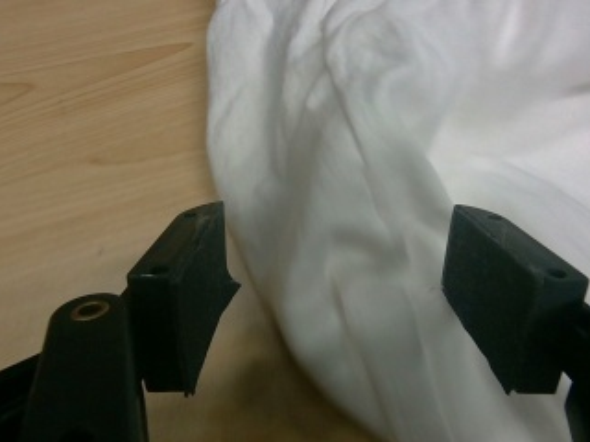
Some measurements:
the depth at the spot at pixel (249, 273)?
A: 136 mm B: 242 mm C: 76 mm
=> A
If I'm looking through this camera, how far away is the spot at pixel (236, 356)?
A: 63 mm B: 130 mm
=> B
Depth estimate for the spot at pixel (135, 319), please.
A: 70 mm B: 44 mm
=> A
